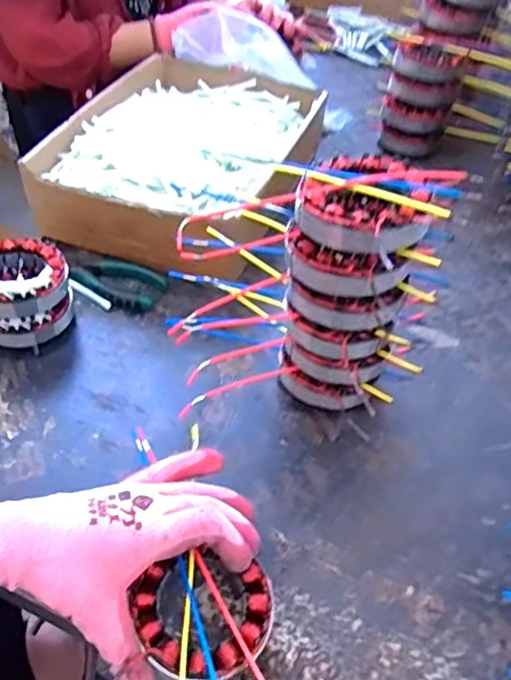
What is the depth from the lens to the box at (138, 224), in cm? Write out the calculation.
Opposite edges: (34, 224), (326, 95)
True size across the line of sight ~ 37.2 cm
Size in pixels = sqrt((326 - 34)**2 + (224 - 95)**2) = 319 px
Focal length ~ 590 px
Distance = focal length * true size / size in pixels = 590 * 37.2 / 319 = 68.8 cm
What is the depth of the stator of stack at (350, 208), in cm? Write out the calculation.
Opposite edges: (293, 217), (432, 217)
True size across the line of sight ~ 9.1 cm
Size in pixels = 432 - 293 = 139 px
Distance = focal length * true size / size in pixels = 590 * 9.1 / 139 = 38.6 cm
